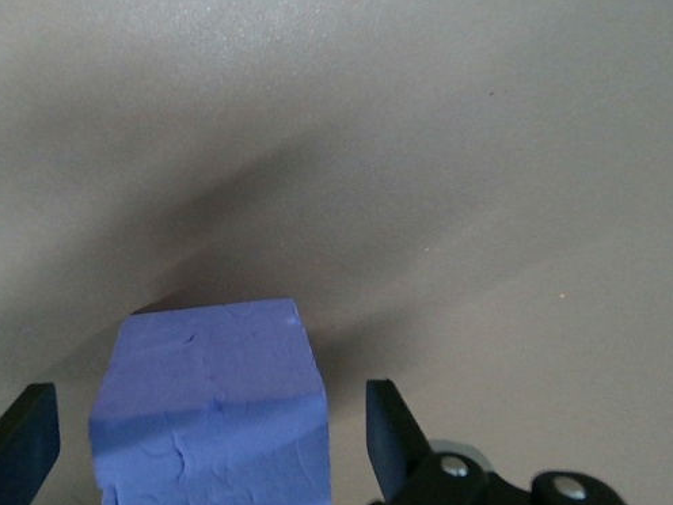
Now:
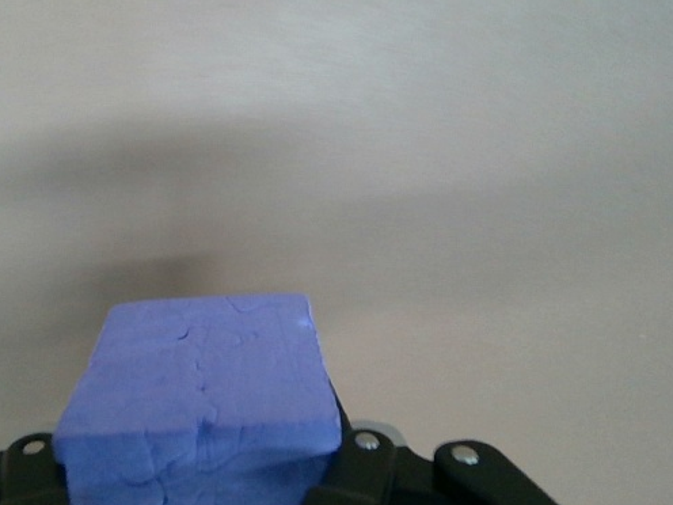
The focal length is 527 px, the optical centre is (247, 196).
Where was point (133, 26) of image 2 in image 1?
out of view
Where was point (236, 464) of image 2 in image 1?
moved
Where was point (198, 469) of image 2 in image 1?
moved
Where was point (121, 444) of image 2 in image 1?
moved
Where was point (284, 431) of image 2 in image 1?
moved
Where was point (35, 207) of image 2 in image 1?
out of view
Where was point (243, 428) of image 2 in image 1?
moved
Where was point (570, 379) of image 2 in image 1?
[474, 387]
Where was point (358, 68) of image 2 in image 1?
out of view
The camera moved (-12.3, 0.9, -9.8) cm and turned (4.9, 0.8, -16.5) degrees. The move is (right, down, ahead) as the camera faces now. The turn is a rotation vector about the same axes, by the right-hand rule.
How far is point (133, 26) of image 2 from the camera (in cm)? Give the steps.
Match in image 1: out of view, so can't triangulate
Depth ≈ 25.2 cm
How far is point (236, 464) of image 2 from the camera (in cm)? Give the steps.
Match in image 1: it moved, so can't triangulate
Depth ≈ 10.2 cm
